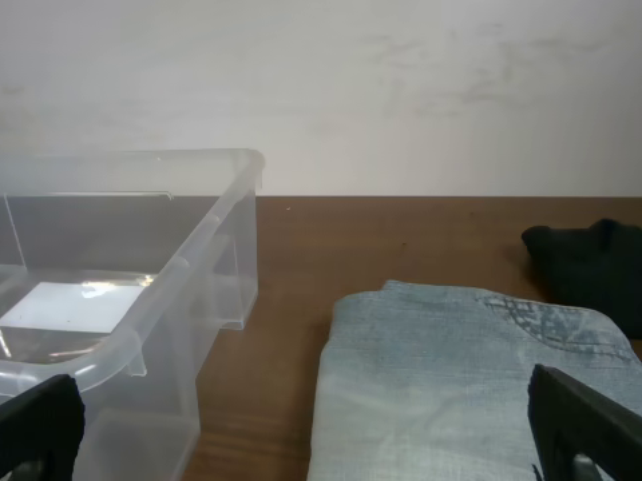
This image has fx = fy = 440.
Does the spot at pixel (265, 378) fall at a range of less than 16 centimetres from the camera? no
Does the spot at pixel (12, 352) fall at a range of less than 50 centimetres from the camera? yes
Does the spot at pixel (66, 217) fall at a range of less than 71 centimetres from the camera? yes
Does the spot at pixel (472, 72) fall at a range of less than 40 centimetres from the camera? no
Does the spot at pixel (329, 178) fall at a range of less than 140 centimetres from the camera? yes
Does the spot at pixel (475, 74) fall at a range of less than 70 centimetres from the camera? yes
